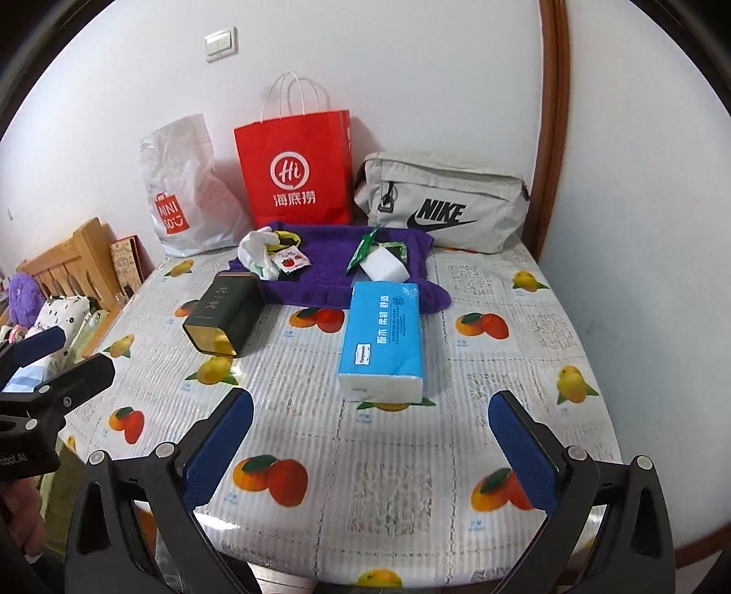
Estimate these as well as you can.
Roughly how far is the blue tissue pack near (x=384, y=338) from the white block near (x=384, y=265) in the actual scene? Use a full sentence. -> The segment joining the blue tissue pack near (x=384, y=338) and the white block near (x=384, y=265) has a length of 155mm.
Let me know the depth of the white block near (x=384, y=265). Use a full sentence. -> By my estimate, the white block near (x=384, y=265) is 424mm from the camera.
Estimate the camera's range to the crumpled white plastic bag near (x=256, y=249). Use a full sentence. -> The picture puts the crumpled white plastic bag near (x=256, y=249) at a depth of 459mm.
Give me the depth of the small red-printed sachet near (x=290, y=263). Use a full sentence. -> The distance from the camera to the small red-printed sachet near (x=290, y=263) is 488mm.
distance from camera to the purple towel near (x=329, y=274)? Use a full sentence. -> The purple towel near (x=329, y=274) appears at a camera distance of 494mm.
i need the depth for the blue tissue pack near (x=384, y=338)
Use a full sentence. -> The estimated depth of the blue tissue pack near (x=384, y=338) from the camera is 305mm.
